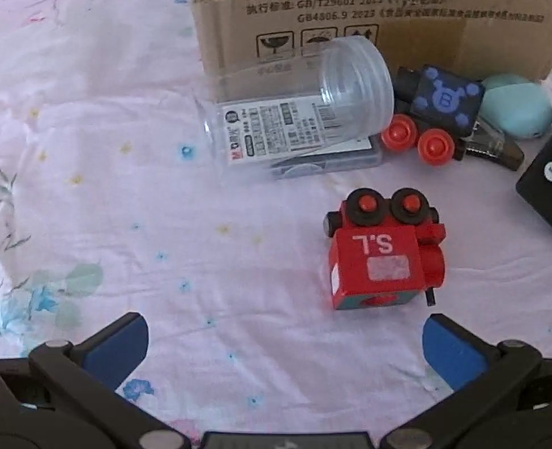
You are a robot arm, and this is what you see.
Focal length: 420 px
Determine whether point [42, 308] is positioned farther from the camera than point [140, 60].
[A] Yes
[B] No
B
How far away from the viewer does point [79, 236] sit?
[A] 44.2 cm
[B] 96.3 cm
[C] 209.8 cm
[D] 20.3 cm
D
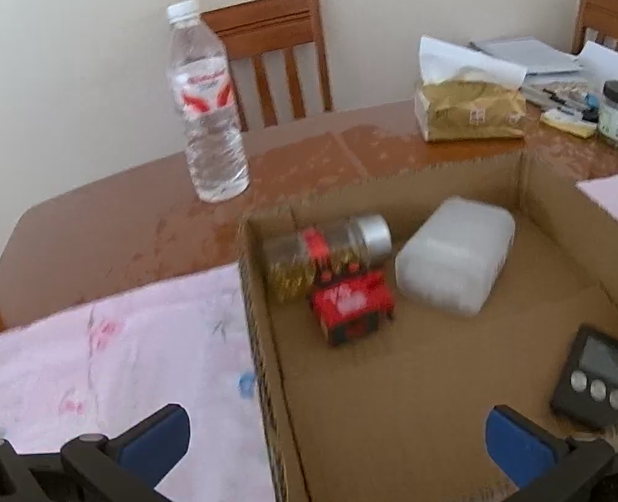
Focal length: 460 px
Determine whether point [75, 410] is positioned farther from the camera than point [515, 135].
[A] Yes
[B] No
B
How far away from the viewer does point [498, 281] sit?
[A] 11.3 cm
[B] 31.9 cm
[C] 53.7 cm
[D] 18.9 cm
B
